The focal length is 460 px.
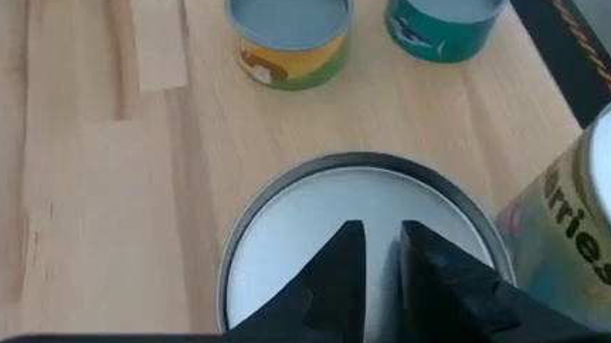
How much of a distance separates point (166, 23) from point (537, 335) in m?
0.459

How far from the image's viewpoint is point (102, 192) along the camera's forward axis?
377 millimetres

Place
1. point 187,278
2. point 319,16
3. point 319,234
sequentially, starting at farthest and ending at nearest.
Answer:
1. point 187,278
2. point 319,16
3. point 319,234

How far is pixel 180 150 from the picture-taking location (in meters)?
0.393

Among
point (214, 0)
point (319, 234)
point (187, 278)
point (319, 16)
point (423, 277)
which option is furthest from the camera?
point (187, 278)

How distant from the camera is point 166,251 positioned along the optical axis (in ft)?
1.170

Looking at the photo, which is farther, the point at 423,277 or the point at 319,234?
the point at 319,234

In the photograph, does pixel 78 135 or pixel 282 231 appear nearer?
pixel 282 231

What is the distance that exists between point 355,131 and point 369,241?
0.121 metres

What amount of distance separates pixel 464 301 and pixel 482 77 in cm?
21.2

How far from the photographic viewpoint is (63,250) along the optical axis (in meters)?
0.357

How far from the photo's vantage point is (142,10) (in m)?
0.460

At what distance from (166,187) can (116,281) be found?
0.078m

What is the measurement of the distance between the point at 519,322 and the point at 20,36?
0.504m

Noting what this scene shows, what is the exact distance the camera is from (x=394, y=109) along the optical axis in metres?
0.241

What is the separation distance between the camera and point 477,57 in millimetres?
257

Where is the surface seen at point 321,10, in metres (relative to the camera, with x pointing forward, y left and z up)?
(0.232, -0.008, 0.082)

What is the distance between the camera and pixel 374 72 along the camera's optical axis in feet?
0.824

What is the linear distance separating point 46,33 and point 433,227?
44.9 cm

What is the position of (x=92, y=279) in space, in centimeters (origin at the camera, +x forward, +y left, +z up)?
(34.8, 15.2, -7.8)

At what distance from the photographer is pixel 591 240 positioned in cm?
12.2

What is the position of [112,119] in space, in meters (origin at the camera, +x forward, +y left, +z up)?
(0.406, 0.163, 0.044)

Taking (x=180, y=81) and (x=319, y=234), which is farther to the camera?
(x=180, y=81)
